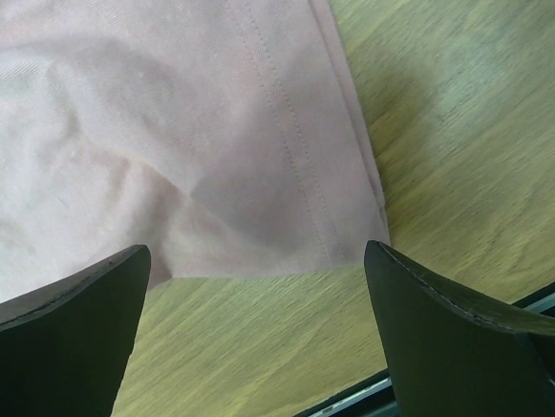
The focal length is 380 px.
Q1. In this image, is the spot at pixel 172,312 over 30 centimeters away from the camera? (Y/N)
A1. N

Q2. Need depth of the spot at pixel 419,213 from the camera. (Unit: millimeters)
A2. around 155 millimeters

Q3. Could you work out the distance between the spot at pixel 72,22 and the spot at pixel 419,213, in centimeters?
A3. around 15.9 centimeters

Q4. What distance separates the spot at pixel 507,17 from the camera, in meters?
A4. around 0.123 meters

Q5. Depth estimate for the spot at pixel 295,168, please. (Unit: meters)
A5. around 0.155 meters

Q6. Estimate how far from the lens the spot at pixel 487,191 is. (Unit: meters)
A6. around 0.147 meters

